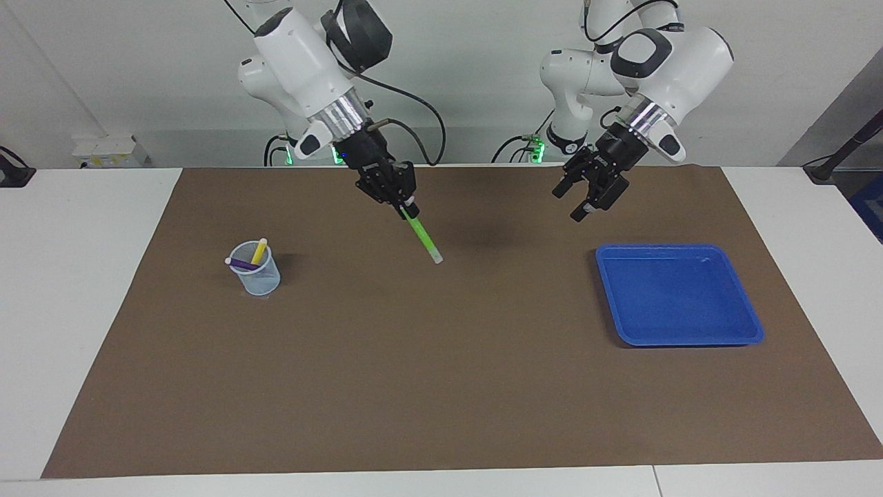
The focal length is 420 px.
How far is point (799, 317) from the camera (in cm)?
98.4
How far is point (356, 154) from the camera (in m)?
0.643
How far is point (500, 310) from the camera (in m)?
0.975
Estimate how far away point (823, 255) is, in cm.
109.6
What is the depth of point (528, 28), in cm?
156.2
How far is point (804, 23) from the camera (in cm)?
159.8
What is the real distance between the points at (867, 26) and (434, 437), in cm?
219.0
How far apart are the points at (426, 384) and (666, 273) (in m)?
0.642
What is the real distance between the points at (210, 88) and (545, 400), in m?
1.702
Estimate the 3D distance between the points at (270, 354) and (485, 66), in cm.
134.5
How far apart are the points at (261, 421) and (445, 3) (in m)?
1.412
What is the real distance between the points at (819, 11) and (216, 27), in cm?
219.1
